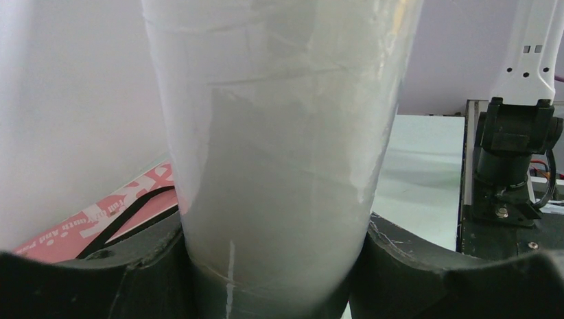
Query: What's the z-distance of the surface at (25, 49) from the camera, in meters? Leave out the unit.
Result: 0.556
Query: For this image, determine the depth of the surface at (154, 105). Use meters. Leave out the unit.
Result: 0.802
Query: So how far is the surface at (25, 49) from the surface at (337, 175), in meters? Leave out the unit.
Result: 0.727
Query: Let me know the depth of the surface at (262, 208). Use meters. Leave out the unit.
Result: 0.070
